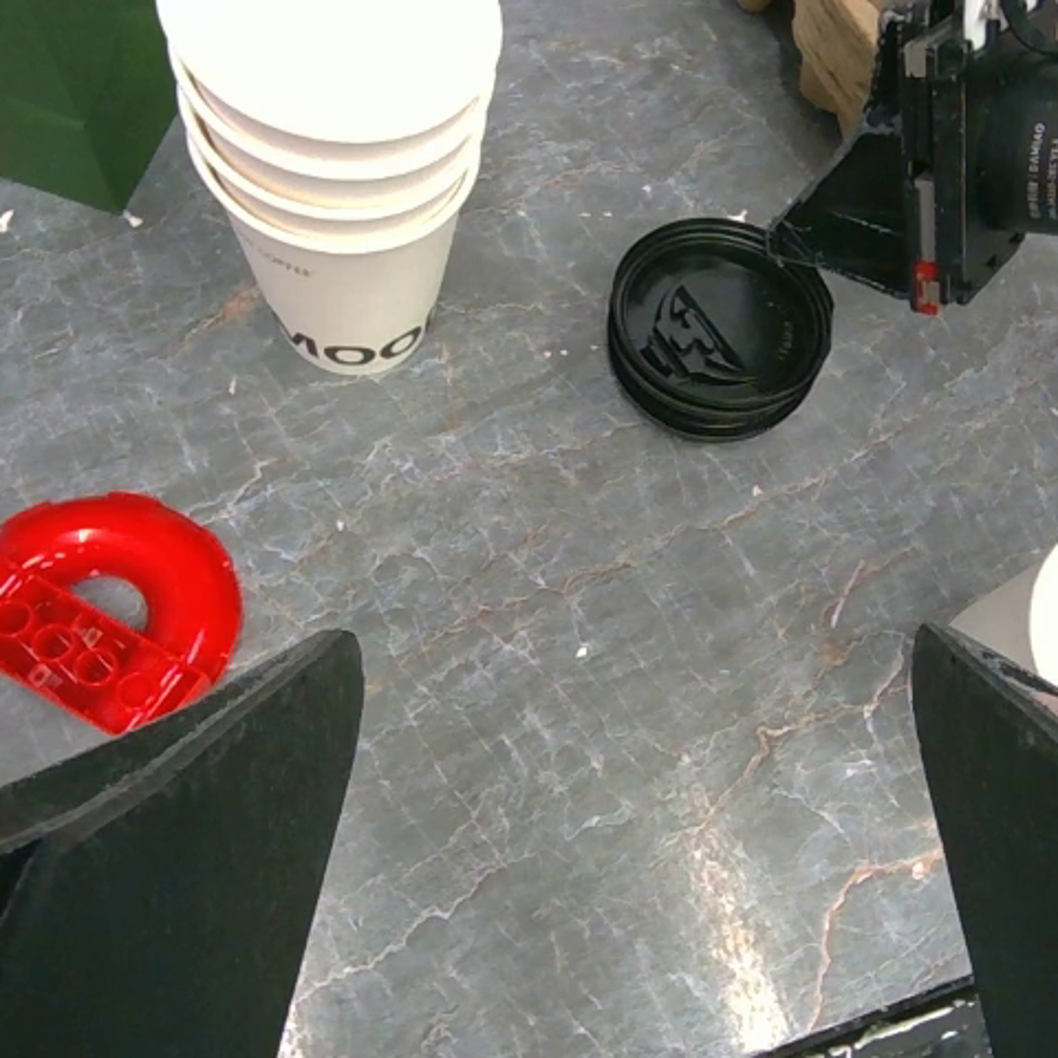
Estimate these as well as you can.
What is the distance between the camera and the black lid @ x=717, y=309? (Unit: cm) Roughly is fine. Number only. 41
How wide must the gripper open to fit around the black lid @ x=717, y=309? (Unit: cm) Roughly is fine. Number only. 9
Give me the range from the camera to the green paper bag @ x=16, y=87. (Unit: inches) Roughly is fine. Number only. 13
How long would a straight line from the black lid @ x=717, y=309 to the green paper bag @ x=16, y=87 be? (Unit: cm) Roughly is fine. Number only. 27
